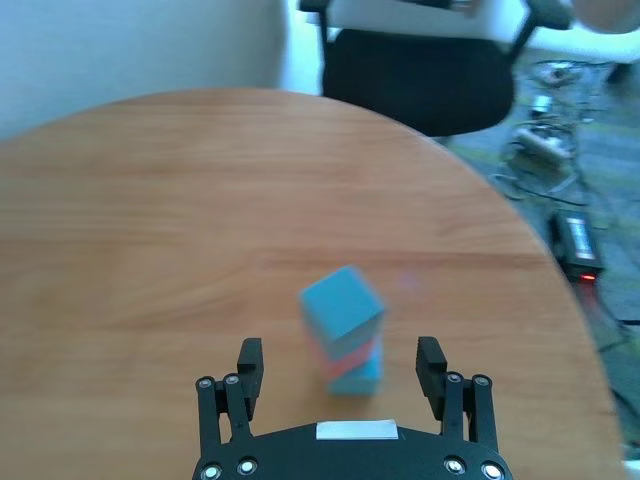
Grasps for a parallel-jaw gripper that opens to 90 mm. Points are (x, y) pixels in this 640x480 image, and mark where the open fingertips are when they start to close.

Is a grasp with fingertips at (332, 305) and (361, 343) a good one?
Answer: No

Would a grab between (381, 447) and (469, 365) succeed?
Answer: No

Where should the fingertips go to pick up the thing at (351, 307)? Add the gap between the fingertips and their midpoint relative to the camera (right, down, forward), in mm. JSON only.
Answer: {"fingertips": [[282, 364], [389, 295]], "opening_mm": 72, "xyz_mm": [13, 46, 214]}

